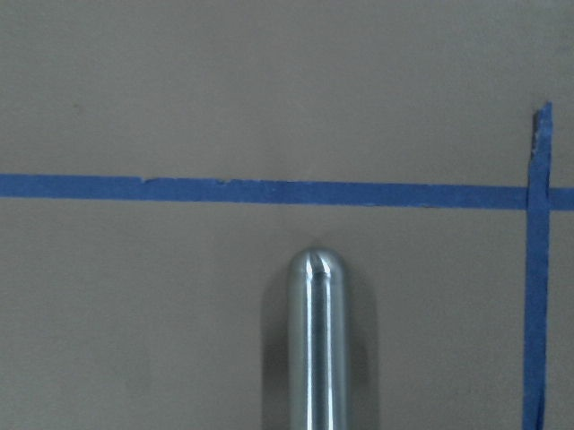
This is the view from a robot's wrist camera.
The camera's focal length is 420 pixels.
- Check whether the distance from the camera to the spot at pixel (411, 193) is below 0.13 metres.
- no
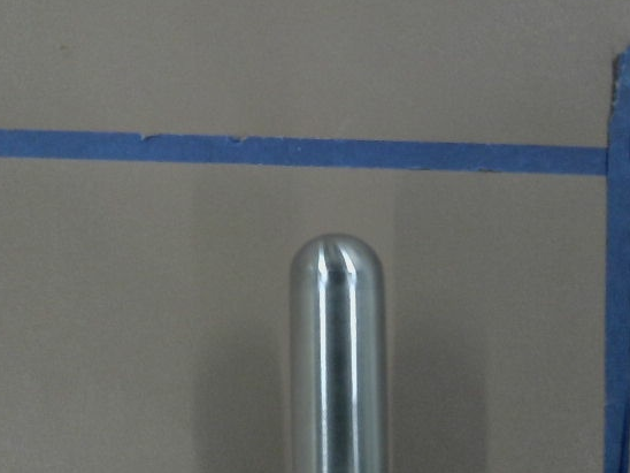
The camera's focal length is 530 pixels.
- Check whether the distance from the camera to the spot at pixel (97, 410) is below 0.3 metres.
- yes
